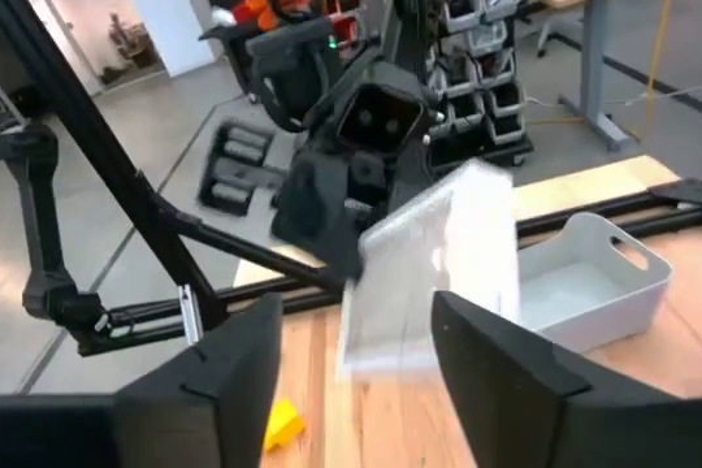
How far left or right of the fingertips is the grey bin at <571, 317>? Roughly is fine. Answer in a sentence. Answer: The left/right gap between the gripper fingers and the grey bin at <571, 317> measures 25 cm to the right.
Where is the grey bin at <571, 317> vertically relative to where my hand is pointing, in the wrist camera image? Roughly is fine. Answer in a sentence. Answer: In the end effector's frame, the grey bin at <571, 317>'s up/down displacement from the approach line is 17 cm down.
